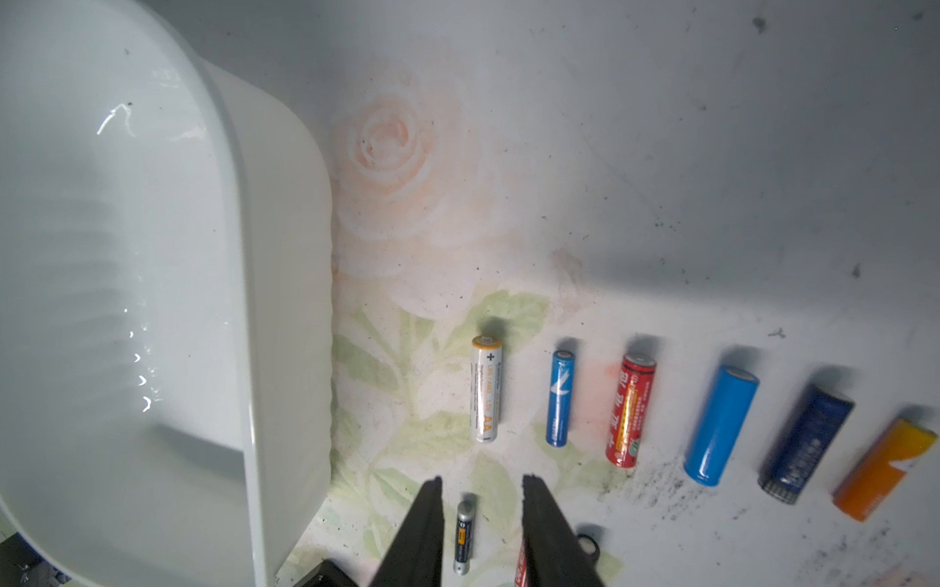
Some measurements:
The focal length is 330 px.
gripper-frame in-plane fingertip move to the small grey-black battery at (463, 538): Left: 0.6 centimetres; down: 10.8 centimetres.
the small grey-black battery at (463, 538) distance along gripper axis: 4.9 centimetres.
